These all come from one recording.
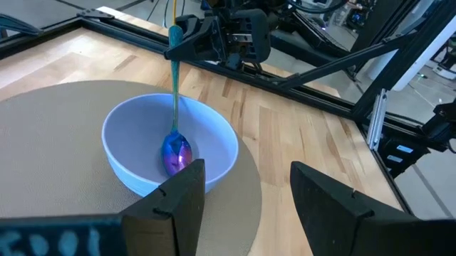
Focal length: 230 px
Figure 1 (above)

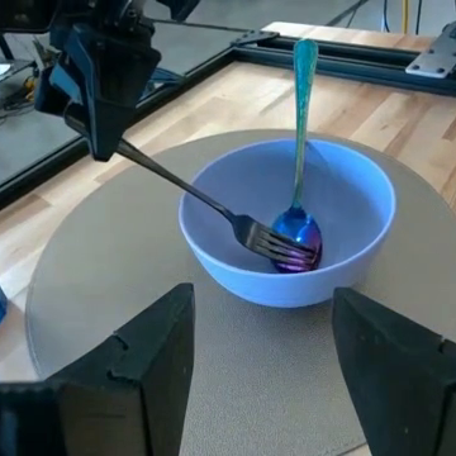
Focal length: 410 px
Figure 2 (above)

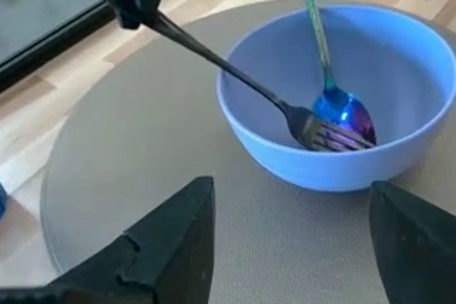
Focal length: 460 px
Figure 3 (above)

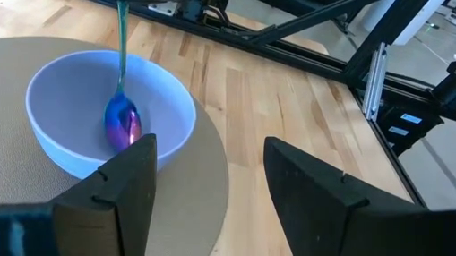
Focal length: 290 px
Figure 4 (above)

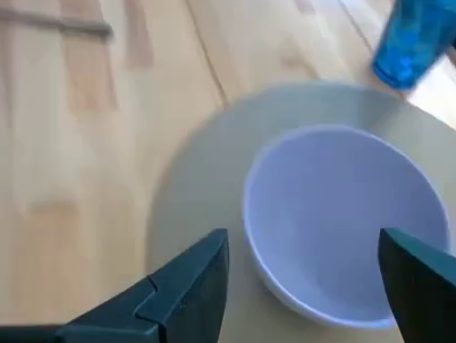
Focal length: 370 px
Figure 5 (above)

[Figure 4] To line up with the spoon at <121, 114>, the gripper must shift left.
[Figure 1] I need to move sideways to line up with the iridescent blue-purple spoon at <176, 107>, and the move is 8.5 cm to the left.
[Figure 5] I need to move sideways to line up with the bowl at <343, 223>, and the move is 4.4 cm to the right.
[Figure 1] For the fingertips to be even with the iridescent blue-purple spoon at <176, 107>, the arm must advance 21.4 cm.
